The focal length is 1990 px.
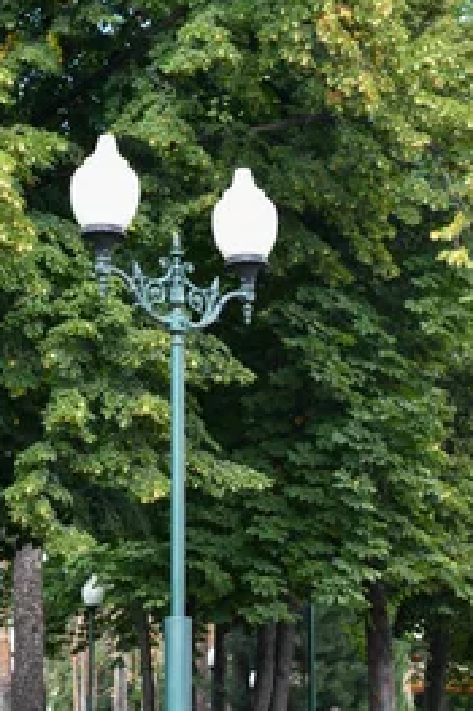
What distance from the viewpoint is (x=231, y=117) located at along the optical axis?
70.0 ft

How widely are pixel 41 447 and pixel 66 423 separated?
476mm

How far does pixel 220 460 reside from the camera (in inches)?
796

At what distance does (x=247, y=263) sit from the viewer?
1302 cm

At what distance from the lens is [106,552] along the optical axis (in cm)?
2391

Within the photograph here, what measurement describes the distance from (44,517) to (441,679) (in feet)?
73.1

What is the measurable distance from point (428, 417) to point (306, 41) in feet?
19.1

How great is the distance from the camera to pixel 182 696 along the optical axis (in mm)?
11362

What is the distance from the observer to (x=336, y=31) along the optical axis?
18247 mm

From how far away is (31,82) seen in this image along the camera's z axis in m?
20.7

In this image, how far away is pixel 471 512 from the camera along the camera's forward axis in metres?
26.5

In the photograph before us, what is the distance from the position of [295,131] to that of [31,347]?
4.16m

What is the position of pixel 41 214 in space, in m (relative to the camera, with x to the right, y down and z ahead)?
(-1.87, -1.35, 19.14)

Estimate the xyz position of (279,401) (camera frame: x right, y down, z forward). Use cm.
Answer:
(50, 53, 2318)

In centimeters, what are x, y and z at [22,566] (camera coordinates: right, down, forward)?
(-344, 340, 3199)

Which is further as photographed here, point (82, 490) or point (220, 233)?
point (82, 490)

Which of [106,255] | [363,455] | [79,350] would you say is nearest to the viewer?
[106,255]

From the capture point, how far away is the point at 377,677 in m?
27.2

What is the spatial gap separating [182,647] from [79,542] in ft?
21.9

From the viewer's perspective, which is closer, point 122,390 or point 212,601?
point 122,390

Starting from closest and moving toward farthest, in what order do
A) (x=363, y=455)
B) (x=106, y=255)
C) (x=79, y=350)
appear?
(x=106, y=255) → (x=79, y=350) → (x=363, y=455)

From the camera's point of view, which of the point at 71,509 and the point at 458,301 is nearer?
the point at 71,509

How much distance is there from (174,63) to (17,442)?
4.03m
